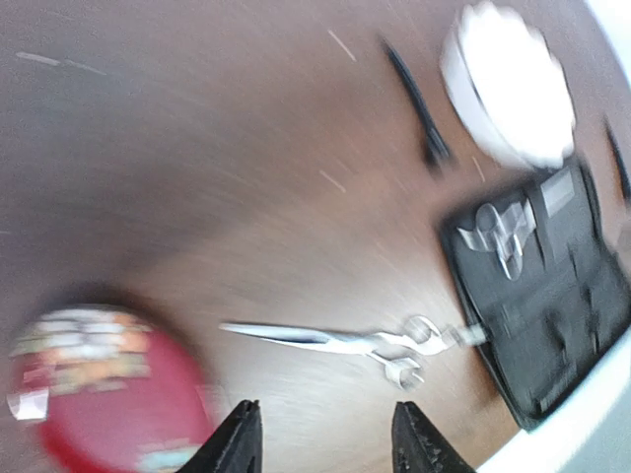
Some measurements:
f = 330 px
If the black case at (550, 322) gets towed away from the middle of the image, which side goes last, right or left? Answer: left
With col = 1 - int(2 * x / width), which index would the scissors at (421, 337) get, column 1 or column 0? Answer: column 0
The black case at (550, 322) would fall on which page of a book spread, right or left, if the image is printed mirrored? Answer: left
